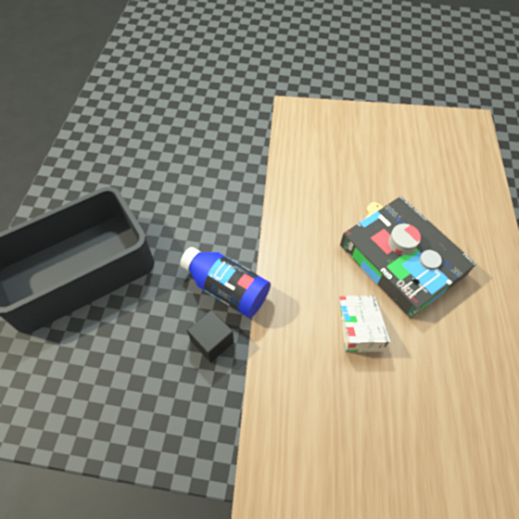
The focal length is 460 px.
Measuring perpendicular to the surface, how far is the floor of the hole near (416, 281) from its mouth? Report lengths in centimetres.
1
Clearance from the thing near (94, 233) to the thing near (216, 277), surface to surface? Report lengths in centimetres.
4
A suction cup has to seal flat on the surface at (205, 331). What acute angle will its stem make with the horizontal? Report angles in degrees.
90
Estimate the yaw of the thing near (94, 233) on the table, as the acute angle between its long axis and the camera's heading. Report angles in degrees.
57
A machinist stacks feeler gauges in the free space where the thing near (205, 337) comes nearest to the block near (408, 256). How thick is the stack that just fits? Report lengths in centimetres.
20
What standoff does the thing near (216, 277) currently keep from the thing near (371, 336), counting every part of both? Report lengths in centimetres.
9
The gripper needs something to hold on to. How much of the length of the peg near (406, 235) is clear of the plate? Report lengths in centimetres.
2
